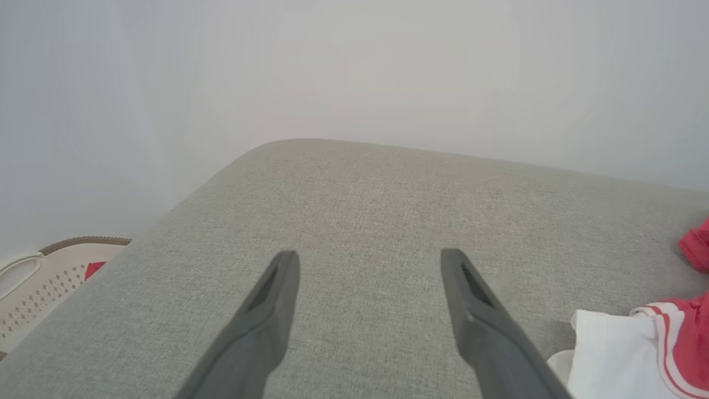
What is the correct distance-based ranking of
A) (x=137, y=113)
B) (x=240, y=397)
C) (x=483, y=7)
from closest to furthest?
(x=240, y=397) < (x=483, y=7) < (x=137, y=113)

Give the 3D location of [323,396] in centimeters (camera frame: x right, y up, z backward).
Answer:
(-1.7, -10.7, -19.4)

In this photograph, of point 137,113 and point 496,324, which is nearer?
point 496,324

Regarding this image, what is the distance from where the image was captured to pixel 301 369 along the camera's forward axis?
20.6 centimetres

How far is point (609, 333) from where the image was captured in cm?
18.9

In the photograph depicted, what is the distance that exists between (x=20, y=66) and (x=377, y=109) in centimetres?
52.1

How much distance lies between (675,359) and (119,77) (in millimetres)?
827

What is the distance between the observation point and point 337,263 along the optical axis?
0.265m

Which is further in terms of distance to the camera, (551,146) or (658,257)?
(551,146)

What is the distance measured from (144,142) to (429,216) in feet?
2.204

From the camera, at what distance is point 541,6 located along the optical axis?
48.3cm

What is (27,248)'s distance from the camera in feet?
1.819

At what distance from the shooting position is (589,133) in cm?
58.4

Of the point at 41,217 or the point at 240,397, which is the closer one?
the point at 240,397

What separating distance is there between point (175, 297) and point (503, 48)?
536 mm

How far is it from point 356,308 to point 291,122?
1.642 feet

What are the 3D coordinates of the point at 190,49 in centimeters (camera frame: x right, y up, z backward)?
(-27.9, 25.5, -61.8)

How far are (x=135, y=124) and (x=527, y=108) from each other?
726 mm

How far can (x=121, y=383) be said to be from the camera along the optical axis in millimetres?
209

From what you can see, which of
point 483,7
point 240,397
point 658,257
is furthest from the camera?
point 483,7

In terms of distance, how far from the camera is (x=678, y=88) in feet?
1.695

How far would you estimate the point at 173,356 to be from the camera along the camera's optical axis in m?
0.220

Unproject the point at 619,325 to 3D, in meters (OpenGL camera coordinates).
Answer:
(0.152, -0.073, -0.193)
